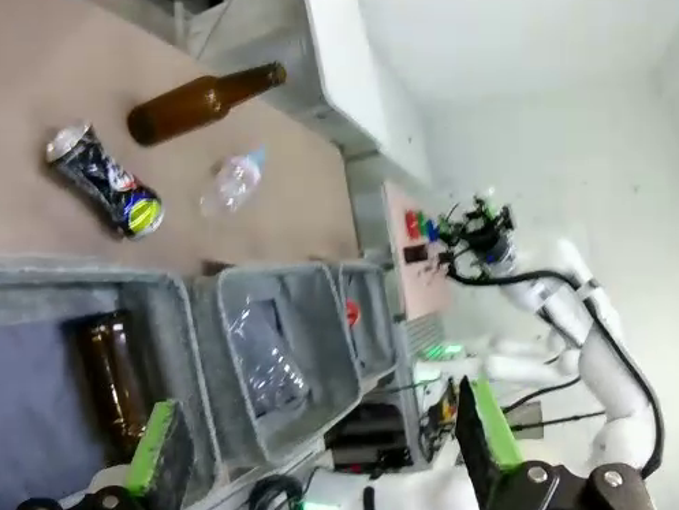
If I'm looking through this camera, how far away is the surface at (280, 188)?
Answer:
2.9 ft
The surface at (25, 442) — depth?
Answer:
1.1 ft
what depth is the surface at (424, 93) at
Answer:
10.2 ft
